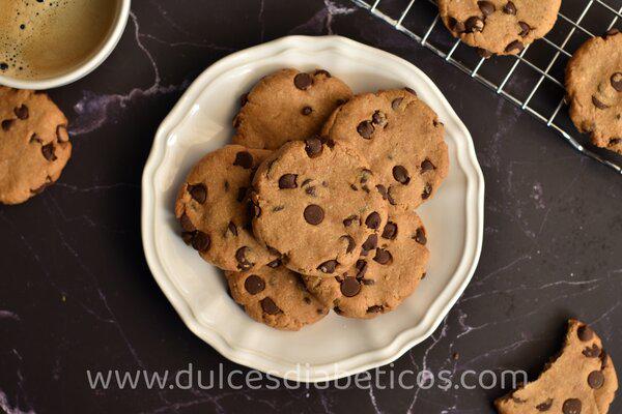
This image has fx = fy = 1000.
Query: depth of the golden brown cookie @ 316,205
Answer in centimeters.
Result: 51.1 cm
Query: Distance from camera to the point at 548,81: does it exceed 30 cm? Write 1 for yes and 0 for no.
Result: 1
Query: camera to the stack of cookies @ 316,200 distance pls
Answer in centimeters.
Result: 51.3 cm
Query: What's the z-distance of the white ceramic plate @ 335,331 from the camera (centimeters)?
Result: 55.3 cm
Query: How far is the point at 610,131 located from the white ceramic plate @ 335,331 (centimeters)?
Result: 19.0 cm
